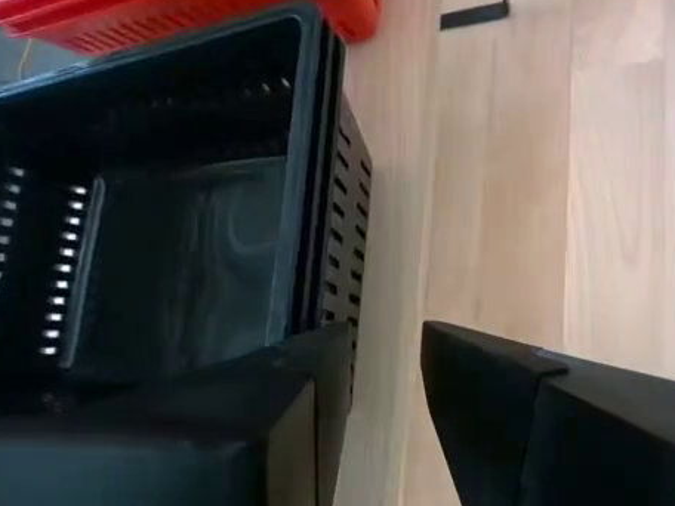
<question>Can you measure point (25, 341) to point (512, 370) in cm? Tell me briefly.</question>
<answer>It's about 20.9 centimeters.</answer>
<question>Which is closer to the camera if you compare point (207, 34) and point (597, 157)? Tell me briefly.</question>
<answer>Looks like point (207, 34).</answer>
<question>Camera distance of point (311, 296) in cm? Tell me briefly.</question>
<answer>11.9 centimeters from the camera.</answer>
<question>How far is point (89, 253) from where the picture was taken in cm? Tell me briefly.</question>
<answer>Estimated at 22.4 centimeters.</answer>
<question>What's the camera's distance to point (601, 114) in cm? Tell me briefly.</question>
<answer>26.4 centimeters from the camera.</answer>
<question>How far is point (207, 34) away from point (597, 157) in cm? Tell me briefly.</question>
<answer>Roughly 21.7 centimeters in a straight line.</answer>
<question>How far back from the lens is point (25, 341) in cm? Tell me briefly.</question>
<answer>I'd estimate 20.4 centimeters.</answer>
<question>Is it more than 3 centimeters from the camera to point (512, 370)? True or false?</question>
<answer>True.</answer>
